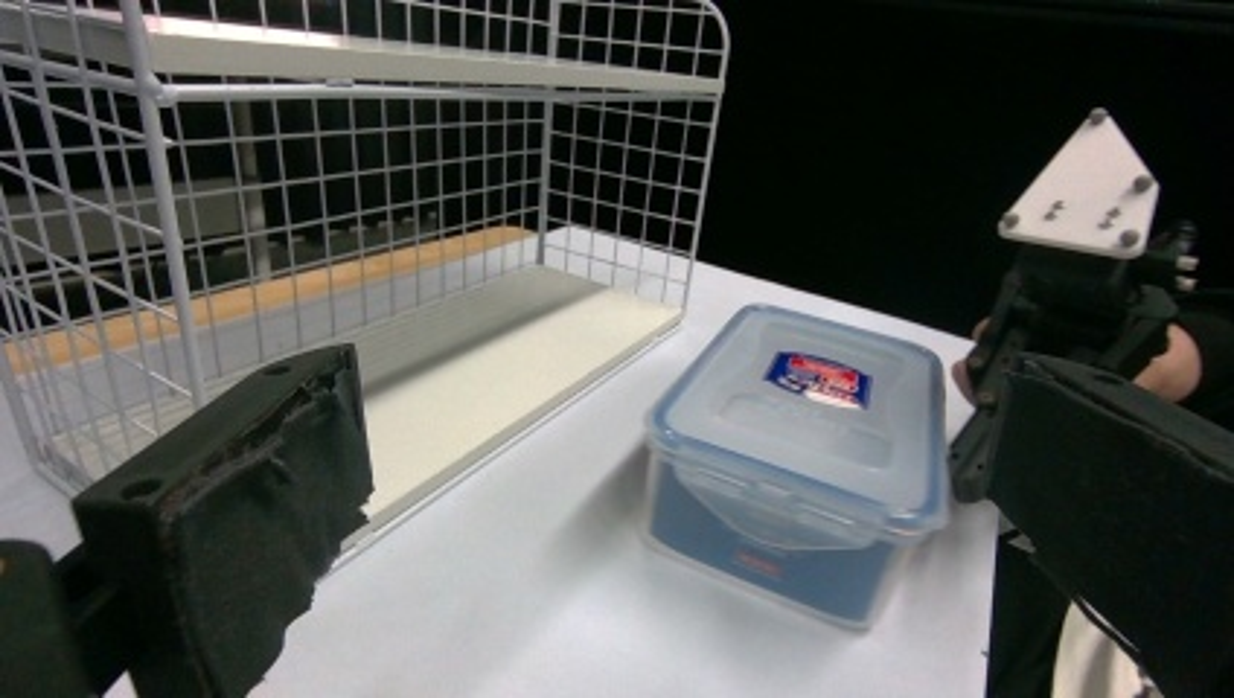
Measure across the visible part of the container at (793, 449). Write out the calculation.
Real size ~ 12.5 cm
Edges: (671, 390), (945, 519)
Apparent size = sqrt((945 - 671)**2 + (519 - 390)**2) = 303 px
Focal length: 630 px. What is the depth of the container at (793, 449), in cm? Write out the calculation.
Distance = focal length * real size / apparent size = 630 * 12.5 / 303 = 26.0 cm
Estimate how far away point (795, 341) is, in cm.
36.9
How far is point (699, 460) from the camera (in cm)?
26.3
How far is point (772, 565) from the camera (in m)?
0.270
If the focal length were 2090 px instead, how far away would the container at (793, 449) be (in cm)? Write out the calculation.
Distance = focal length * real size / apparent size = 2090 * 12.5 / 303 = 86.2 cm
